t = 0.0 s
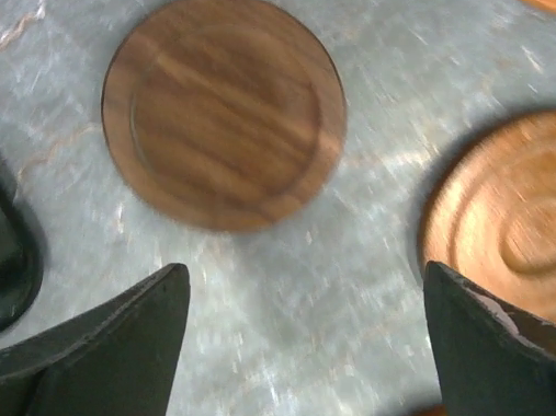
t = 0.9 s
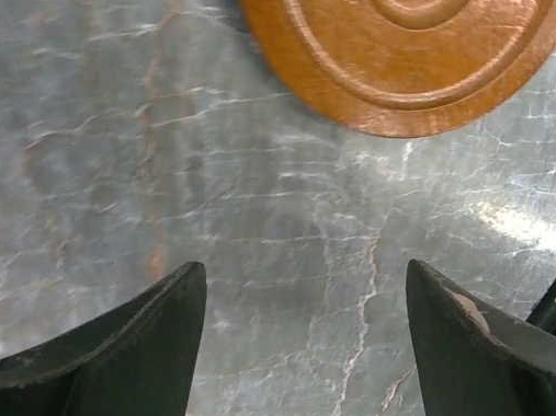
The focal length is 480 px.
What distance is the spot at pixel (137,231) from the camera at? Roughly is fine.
Roughly 171 mm

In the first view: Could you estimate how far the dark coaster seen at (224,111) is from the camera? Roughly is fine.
Roughly 178 mm

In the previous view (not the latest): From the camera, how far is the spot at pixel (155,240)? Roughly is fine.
Roughly 199 mm

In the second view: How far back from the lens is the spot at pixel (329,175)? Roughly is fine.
Roughly 170 mm

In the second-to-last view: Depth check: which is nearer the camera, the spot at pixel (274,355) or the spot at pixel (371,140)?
The spot at pixel (371,140)

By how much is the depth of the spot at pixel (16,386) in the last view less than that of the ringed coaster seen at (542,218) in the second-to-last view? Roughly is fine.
140 mm

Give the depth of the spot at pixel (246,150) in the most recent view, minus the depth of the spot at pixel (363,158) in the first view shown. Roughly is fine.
-30 mm

